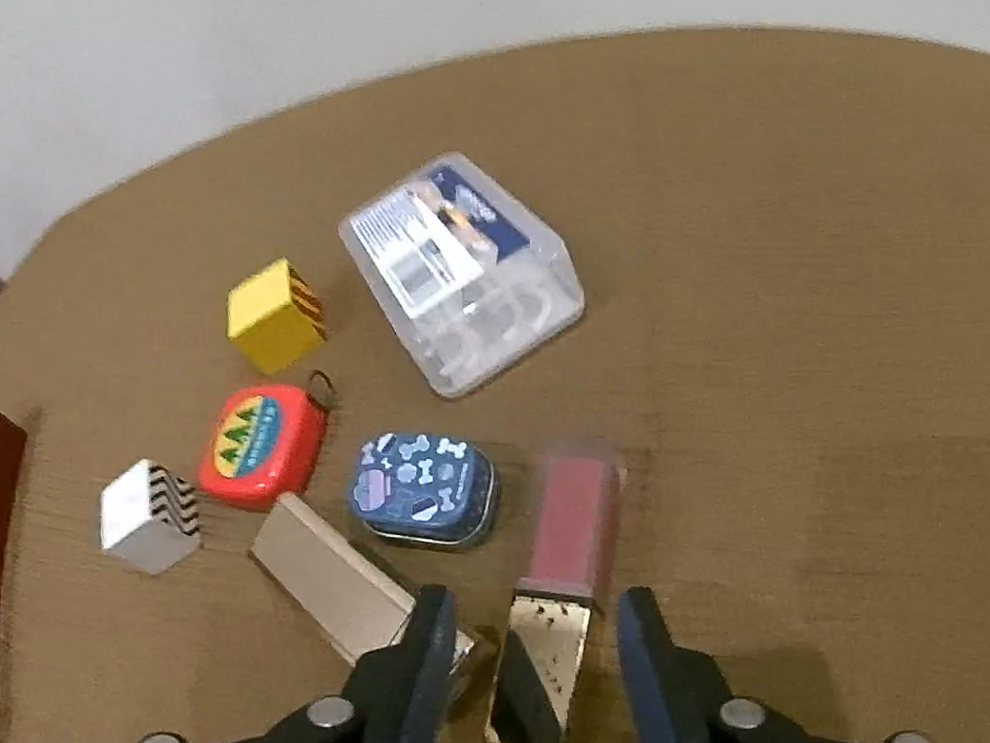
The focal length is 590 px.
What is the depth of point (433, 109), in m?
0.303
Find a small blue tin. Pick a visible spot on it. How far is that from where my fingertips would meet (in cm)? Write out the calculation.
Where the fingertips would meet: at (541, 599), depth: about 12.9 cm
Small blue tin: at (426, 489), depth: about 15.5 cm
Forward = object depth - fingertip depth = 15.5 - 12.9 = 2.6 cm
Right of the fingertips: about -3.1 cm
Down from the fingertips: about -2.3 cm
Distance = sqrt(forward^2 + right^2 + down^2) = sqrt(2.6^2 + (-3.1)^2 + (-2.3)^2) = 4.7 cm
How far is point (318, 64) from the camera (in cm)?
35.4
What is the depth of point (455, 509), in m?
0.151
